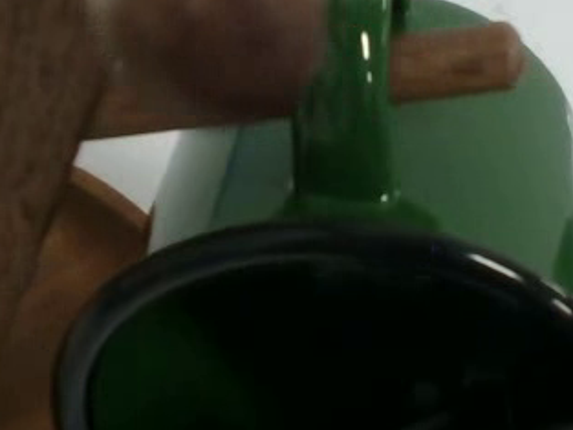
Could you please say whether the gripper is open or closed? I can't tell from this view whether the gripper is open or closed.
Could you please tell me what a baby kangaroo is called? A joey.
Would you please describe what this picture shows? It is a blurry close-up of a shiny green vessel with a black rim, with a brown rod-like object by a green handle, a larger green surface behind, and a brown curved object at the left.
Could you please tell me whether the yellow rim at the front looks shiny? It's shiny, but black, not yellow.
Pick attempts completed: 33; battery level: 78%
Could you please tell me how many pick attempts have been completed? 33 pick attempts have been completed.
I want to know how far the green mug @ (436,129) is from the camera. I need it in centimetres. 16.3 cm
